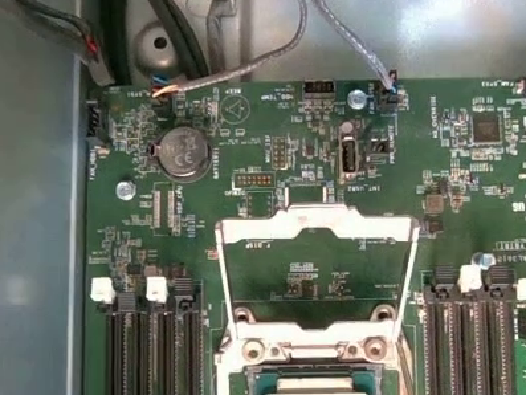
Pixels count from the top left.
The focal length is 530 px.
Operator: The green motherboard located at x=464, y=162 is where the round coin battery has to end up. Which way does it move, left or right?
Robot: right
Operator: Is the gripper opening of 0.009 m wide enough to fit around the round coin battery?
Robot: no
